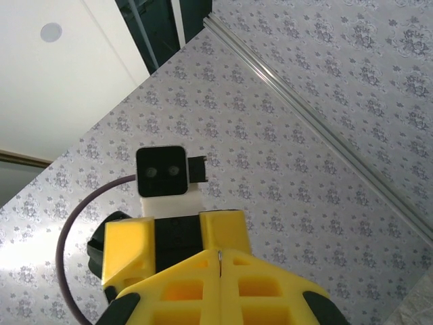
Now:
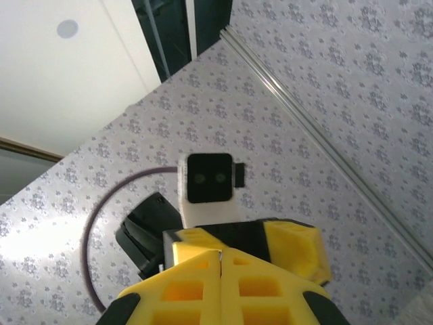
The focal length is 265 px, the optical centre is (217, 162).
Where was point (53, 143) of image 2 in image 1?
[48, 151]
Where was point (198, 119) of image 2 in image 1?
[187, 112]
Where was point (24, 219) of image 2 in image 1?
[16, 228]
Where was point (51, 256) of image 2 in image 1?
[47, 263]
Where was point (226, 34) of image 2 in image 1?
[209, 21]
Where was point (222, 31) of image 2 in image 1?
[205, 19]
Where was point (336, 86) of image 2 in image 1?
[326, 64]
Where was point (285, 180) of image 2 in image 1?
[281, 167]
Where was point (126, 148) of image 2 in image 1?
[116, 147]
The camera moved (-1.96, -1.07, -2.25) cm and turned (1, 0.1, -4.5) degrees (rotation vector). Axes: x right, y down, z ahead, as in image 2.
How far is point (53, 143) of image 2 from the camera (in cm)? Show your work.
Same point in image 1: (48, 151)
Lens distortion: small
With the camera's turn undone = (48, 151) rotated by (-1, -0.1, 4.5) degrees = (49, 142)
Shift in x = 49 - 53 = -4 px, too small to triangulate
Depth ≈ 264.8 cm
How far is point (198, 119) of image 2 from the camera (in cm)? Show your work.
Same point in image 1: (187, 112)
Lens distortion: small
With the camera's turn undone = (187, 112) rotated by (-1, -0.1, 4.5) degrees = (190, 115)
Shift in x = 190 - 198 = -8 px, too small to triangulate
Depth ≈ 81.7 cm
